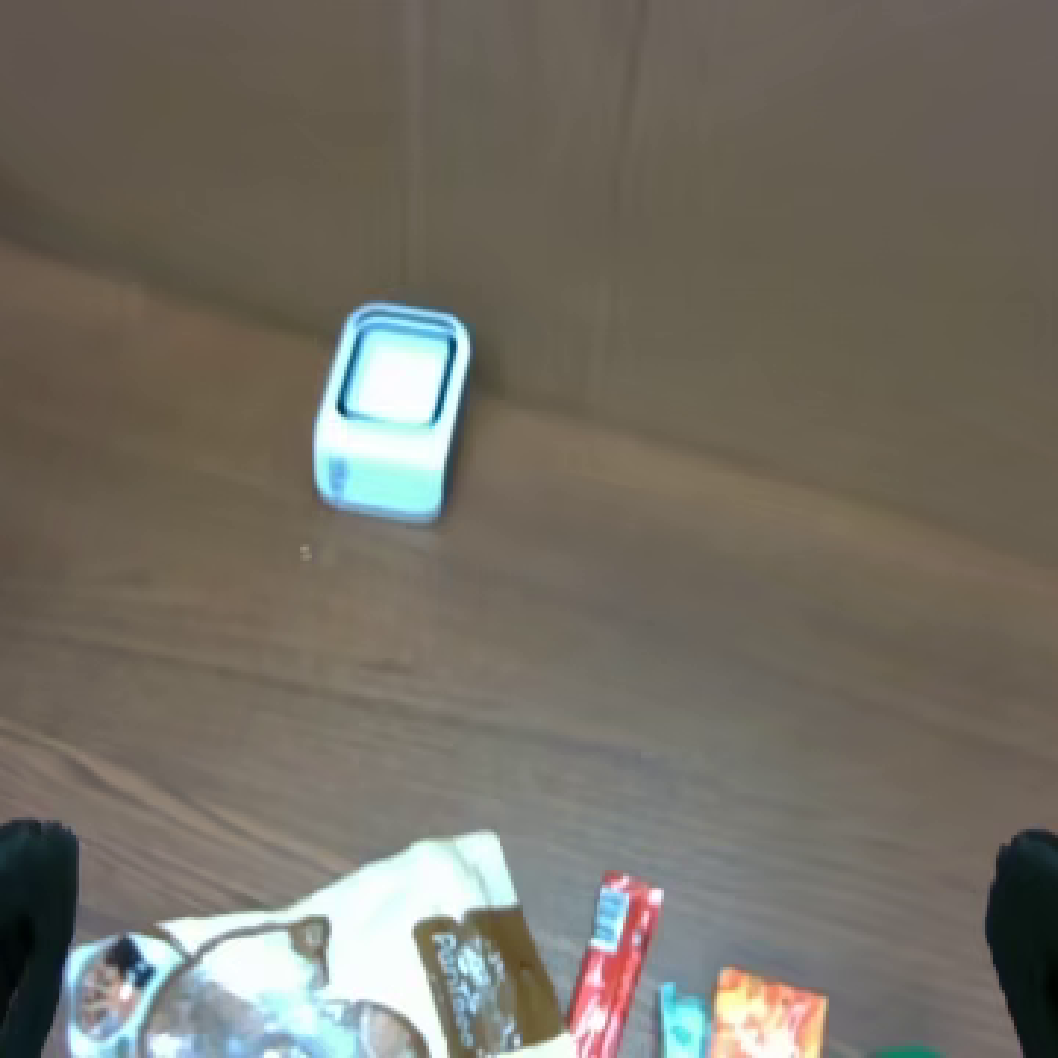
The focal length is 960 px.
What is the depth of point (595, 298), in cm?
66.4
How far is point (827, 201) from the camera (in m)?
0.551
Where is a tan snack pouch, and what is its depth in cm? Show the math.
Pixel: (386, 971)
Endpoints: (89, 944), (533, 944)
Size in pixels = 533 - 89 = 444 px
Real size ≈ 21.9 cm
Distance from the camera = focal length · real size / size in pixels = 960 · 21.9 / 444 = 47.4 cm
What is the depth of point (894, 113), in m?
0.502
